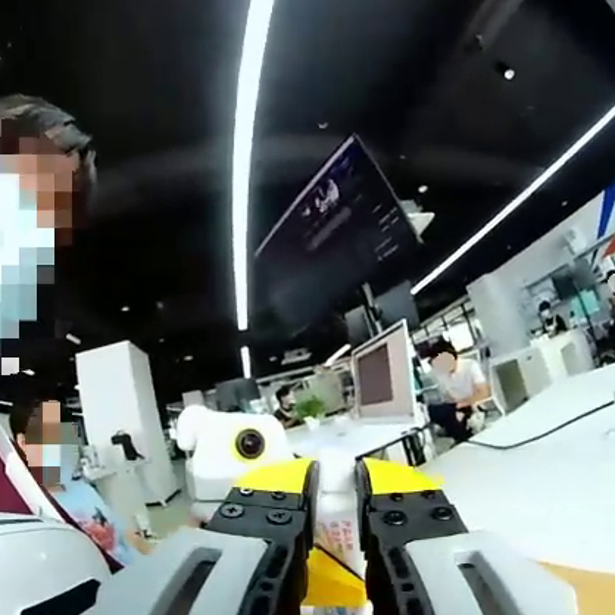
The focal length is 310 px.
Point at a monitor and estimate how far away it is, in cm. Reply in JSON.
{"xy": [383, 377], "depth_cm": 82.7}
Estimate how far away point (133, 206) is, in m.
2.40
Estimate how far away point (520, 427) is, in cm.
76.9
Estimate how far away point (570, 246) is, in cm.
415.6
